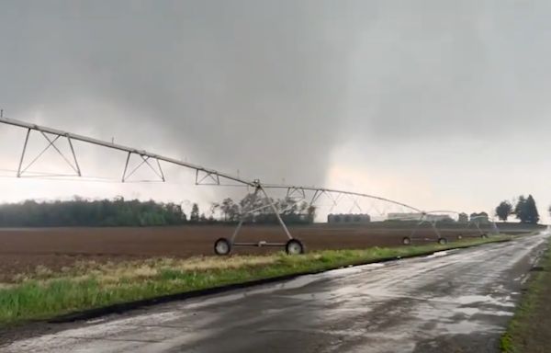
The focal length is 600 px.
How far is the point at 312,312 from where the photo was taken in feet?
45.5

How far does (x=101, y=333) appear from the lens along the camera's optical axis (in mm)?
10906

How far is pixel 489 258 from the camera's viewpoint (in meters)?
40.1

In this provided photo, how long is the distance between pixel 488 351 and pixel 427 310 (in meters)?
4.80

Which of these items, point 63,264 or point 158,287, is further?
point 63,264

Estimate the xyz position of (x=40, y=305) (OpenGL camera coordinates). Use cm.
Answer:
(-560, -308, -1423)

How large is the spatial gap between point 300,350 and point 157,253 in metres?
44.5

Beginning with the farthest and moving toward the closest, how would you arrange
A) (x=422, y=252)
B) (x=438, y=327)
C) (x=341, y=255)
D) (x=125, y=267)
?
(x=422, y=252), (x=341, y=255), (x=125, y=267), (x=438, y=327)

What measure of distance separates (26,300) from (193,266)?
14267 mm

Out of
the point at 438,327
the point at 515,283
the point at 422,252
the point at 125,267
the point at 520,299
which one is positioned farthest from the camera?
the point at 422,252

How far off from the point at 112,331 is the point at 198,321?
1897mm

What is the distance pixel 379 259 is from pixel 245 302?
2307cm

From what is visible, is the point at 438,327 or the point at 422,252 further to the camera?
the point at 422,252

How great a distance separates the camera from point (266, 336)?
1056 cm

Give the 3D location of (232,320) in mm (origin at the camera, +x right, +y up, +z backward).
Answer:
(-895, -3013, -12484)

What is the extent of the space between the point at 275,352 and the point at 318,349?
0.71 metres

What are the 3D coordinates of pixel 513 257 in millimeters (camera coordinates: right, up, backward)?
(16680, -5689, -41688)

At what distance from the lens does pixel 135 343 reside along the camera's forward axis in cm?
983

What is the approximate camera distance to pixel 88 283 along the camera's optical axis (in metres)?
18.7

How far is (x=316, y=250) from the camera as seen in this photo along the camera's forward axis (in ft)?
174

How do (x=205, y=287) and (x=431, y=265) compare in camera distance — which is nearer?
(x=205, y=287)

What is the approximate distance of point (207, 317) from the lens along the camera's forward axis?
12852mm

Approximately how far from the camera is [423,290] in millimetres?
19109
